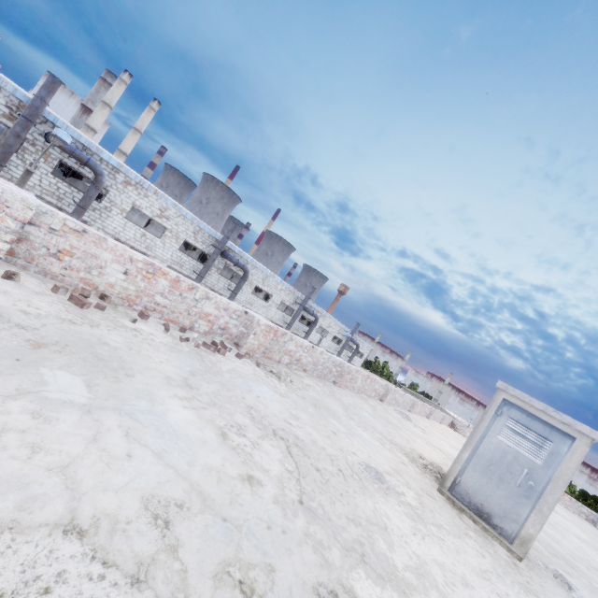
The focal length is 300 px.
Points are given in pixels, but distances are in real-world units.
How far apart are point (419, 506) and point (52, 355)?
477 cm

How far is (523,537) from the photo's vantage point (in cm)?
464

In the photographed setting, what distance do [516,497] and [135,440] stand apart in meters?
5.89

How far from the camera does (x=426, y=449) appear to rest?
28.8 ft

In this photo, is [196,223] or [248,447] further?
[196,223]

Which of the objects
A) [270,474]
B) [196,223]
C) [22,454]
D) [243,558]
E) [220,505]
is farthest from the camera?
[196,223]

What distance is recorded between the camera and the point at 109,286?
4352mm

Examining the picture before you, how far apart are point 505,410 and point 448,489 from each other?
1.75 m

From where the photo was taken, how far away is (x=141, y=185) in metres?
21.1

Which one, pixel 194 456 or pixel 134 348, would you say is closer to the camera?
pixel 194 456

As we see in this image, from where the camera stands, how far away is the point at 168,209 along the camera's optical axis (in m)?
22.9

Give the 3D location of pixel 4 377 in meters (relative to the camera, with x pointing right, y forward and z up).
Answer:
(-1.91, 1.93, -0.51)

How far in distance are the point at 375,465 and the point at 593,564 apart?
841cm

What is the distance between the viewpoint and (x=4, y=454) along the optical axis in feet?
4.89

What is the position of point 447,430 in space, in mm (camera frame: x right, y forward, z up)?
(10347, 20891, -9172)

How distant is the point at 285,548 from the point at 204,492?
26.1 inches

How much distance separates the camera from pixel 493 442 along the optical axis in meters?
5.29

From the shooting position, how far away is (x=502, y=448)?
5199mm

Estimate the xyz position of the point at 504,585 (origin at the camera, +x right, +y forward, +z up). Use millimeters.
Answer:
(2402, 3502, -3354)

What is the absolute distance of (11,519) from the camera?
1.26 m

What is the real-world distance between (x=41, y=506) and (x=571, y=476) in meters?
6.53

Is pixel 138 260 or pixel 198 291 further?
pixel 198 291

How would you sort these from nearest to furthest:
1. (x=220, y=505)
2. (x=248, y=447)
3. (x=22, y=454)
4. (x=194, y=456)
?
(x=22, y=454)
(x=220, y=505)
(x=194, y=456)
(x=248, y=447)
